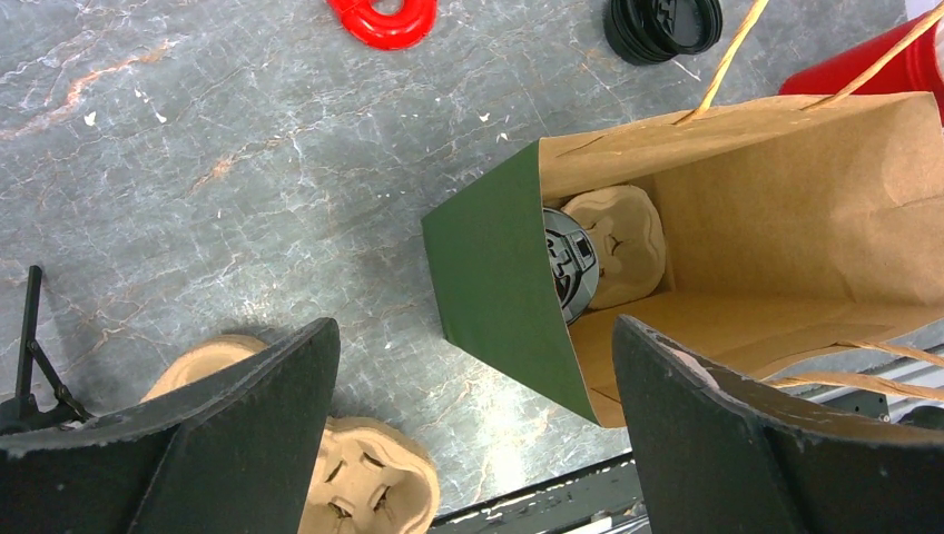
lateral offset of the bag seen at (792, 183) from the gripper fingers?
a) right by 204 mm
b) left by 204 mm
a
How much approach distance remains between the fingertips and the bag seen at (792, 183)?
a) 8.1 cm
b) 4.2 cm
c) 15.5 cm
c
